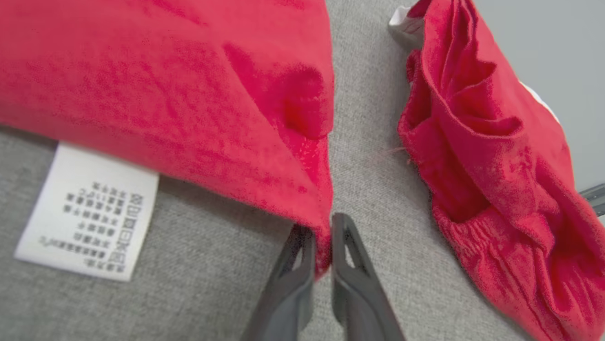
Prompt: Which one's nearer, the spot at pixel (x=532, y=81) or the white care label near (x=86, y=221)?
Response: It looks like the white care label near (x=86, y=221) is nearer.

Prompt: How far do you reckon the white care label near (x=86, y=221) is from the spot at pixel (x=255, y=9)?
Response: They're about 0.088 m apart.

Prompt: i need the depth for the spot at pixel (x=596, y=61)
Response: 0.558 m, roughly.

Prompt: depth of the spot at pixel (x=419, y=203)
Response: Its depth is about 0.145 m.

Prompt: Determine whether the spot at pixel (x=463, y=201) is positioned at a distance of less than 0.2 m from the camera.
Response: Yes

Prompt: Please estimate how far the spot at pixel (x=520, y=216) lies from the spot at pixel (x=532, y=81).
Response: 0.627 m

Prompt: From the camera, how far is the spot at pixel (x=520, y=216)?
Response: I'd estimate 0.121 m.

